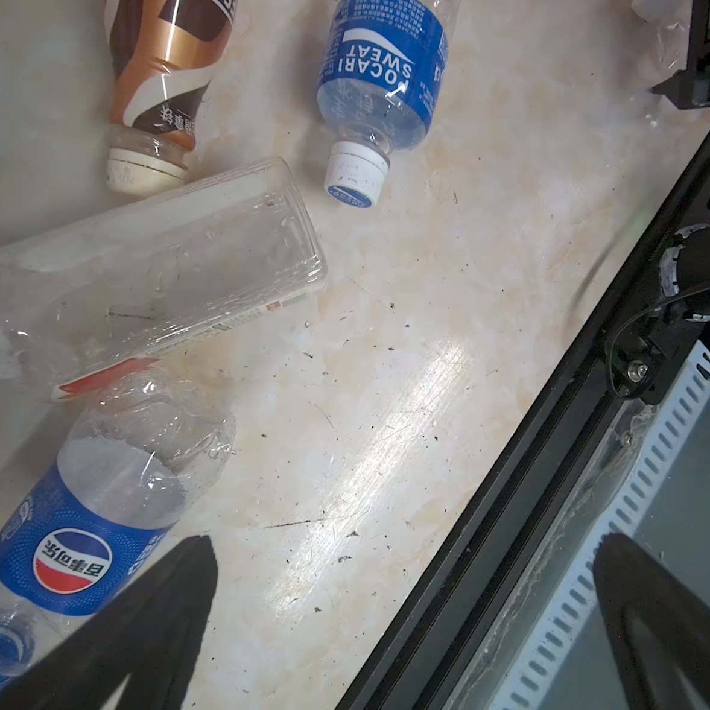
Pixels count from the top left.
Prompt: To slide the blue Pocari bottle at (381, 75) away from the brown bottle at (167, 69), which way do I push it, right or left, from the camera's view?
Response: right

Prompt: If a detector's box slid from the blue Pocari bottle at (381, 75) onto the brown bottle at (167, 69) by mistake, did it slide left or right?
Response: left

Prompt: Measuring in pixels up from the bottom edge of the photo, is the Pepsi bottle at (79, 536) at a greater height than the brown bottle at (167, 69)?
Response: no

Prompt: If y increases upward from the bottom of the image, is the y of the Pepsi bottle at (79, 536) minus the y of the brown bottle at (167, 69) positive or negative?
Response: negative

